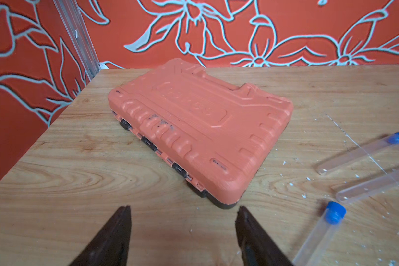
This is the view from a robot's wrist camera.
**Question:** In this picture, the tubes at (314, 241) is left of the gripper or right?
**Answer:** right

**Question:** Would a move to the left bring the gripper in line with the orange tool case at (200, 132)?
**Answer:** no

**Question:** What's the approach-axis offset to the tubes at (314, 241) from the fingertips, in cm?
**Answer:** 3.9 centimeters

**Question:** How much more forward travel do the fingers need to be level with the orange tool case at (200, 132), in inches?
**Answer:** 4.9 inches

